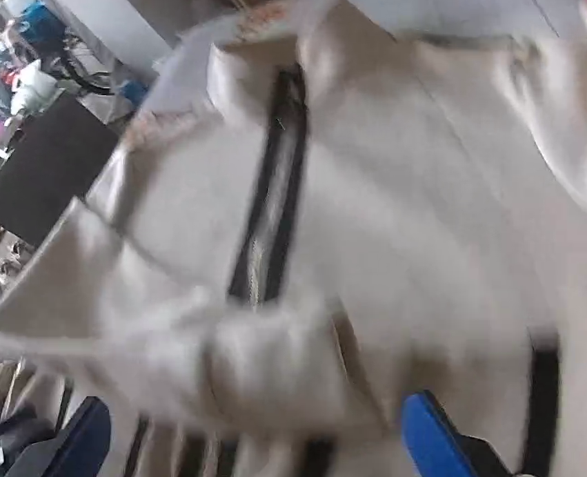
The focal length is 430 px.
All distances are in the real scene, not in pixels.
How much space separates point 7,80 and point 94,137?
77.3 cm

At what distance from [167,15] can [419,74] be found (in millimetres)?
1648

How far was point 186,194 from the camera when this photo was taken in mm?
369

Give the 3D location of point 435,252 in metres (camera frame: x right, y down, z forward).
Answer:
(0.073, 0.006, 0.211)

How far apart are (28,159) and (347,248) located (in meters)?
1.518

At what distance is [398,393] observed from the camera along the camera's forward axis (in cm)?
18.5

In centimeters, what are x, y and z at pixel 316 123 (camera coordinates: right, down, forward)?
(1.9, -9.3, 33.8)

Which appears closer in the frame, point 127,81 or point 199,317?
point 199,317

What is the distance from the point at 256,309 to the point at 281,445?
0.088m

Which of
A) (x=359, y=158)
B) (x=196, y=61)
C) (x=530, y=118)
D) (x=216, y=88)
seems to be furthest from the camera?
(x=196, y=61)

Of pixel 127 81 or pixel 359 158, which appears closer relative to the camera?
pixel 359 158

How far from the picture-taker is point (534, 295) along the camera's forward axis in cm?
17.4

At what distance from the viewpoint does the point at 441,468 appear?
8.3 centimetres

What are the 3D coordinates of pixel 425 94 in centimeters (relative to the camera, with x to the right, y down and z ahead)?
(10.1, -11.0, 30.2)

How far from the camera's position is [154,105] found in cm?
55.5

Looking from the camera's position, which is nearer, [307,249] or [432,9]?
[307,249]

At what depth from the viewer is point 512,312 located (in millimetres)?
176

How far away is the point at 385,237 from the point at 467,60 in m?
0.190

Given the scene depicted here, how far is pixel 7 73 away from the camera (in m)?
1.669

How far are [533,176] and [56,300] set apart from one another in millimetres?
388

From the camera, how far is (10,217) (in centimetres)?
136.6

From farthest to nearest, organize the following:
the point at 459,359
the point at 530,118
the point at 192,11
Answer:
the point at 192,11 > the point at 530,118 > the point at 459,359

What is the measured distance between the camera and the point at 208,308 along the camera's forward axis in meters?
0.274
